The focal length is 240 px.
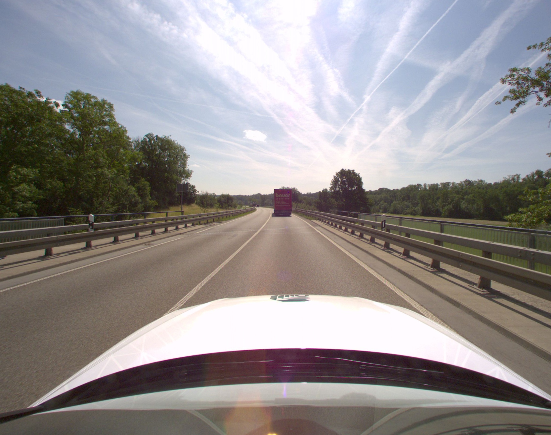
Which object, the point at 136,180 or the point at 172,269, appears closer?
the point at 172,269

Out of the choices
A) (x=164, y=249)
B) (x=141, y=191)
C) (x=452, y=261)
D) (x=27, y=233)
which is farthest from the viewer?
(x=141, y=191)

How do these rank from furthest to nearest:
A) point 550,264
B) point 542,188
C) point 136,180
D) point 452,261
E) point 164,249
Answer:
point 136,180, point 542,188, point 164,249, point 452,261, point 550,264

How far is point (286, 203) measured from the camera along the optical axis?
110 ft

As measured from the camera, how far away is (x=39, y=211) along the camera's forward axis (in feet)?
101

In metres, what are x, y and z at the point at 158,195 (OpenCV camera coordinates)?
(-30.21, -5.82, 62.75)

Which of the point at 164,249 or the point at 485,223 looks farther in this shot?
the point at 164,249

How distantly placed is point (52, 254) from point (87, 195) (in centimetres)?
3352

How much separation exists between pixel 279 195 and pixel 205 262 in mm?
27285

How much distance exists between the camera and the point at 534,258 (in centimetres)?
308

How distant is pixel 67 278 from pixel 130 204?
39382mm

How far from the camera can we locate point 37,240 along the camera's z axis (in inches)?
255

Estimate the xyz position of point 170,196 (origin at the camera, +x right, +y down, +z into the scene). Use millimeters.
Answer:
(-32854, -6716, 76120)

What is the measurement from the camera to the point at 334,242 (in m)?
9.58

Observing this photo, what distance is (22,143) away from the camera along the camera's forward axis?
2442cm

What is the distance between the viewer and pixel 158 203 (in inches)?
2553

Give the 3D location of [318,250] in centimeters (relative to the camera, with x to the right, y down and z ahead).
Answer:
(147, 108, 804)

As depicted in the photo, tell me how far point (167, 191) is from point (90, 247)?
73542 millimetres

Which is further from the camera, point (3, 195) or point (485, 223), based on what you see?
point (3, 195)

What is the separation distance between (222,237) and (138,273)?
648 cm

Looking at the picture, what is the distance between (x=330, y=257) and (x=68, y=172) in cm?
3241

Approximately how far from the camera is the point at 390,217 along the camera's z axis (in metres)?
9.72

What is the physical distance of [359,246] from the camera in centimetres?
835
